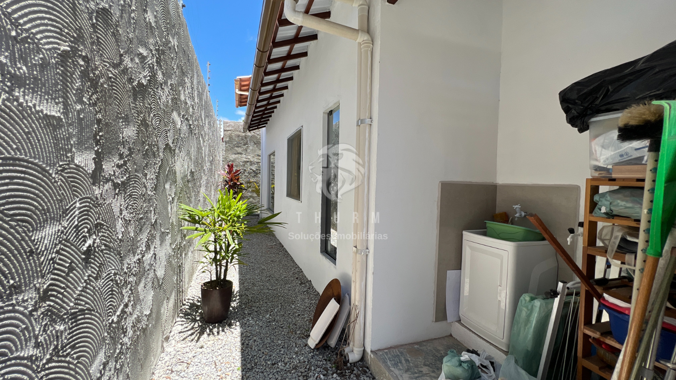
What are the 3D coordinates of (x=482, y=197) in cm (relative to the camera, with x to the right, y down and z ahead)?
(128, 7, 266)

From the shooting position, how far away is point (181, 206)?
3006 millimetres

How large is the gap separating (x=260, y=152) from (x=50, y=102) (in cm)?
1390

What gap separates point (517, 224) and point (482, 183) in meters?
0.45

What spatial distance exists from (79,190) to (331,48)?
2815 millimetres

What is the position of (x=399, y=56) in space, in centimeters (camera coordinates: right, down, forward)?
(47, -102, 229)

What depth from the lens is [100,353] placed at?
137 centimetres

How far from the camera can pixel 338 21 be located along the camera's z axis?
3.24 m

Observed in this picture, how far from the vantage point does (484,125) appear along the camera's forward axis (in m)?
2.65

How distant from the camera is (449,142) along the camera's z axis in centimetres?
251

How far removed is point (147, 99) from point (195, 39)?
7.96ft

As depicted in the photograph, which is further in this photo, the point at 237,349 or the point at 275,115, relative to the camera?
the point at 275,115

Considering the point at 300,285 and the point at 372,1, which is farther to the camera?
the point at 300,285

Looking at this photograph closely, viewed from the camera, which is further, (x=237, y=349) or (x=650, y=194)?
(x=237, y=349)

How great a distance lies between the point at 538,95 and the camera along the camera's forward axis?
7.81 ft

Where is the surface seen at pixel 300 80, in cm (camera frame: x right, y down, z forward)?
(-61, -177, 488)

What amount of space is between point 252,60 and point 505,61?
3.08m

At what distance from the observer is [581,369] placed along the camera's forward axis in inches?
62.5

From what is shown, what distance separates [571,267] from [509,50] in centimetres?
196

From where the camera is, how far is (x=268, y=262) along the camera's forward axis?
17.0ft

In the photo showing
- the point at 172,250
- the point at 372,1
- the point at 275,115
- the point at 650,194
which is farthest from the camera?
the point at 275,115

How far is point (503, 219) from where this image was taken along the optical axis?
253 centimetres

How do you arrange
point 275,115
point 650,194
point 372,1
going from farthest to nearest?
point 275,115 → point 372,1 → point 650,194
